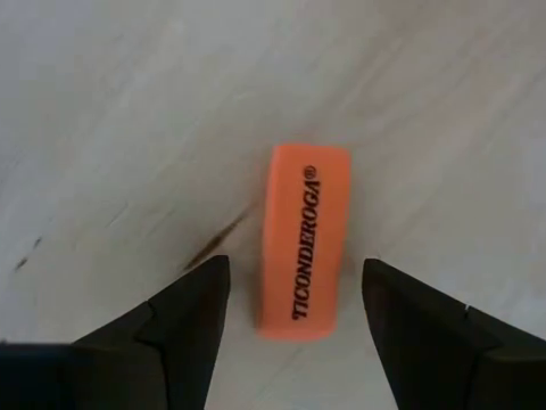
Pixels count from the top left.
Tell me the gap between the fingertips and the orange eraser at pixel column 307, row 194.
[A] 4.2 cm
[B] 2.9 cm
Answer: [B]
